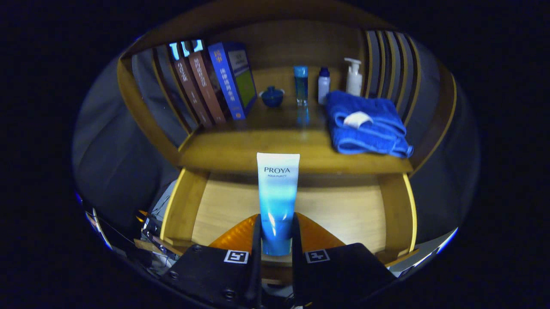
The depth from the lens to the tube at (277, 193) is 5.2 inches.
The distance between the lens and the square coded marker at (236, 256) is 2.3 inches.
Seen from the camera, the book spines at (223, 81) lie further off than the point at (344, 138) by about 2.1 inches.
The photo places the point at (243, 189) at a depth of 13.3 inches.
